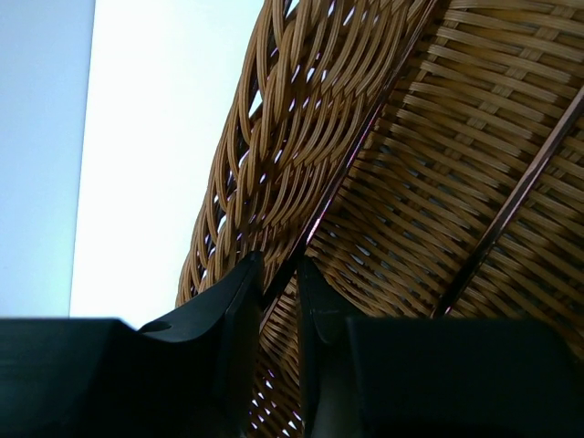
> how far till the fingertips are even with the thin reddish-brown chopstick @ column 333, row 187
Answer in m. Leave out the unit.
0.026
> Which direction and how far sideways to align the fingertips with the thin reddish-brown chopstick @ column 333, row 187 in m? Leave out the unit. Use signs: + is right.
0.023
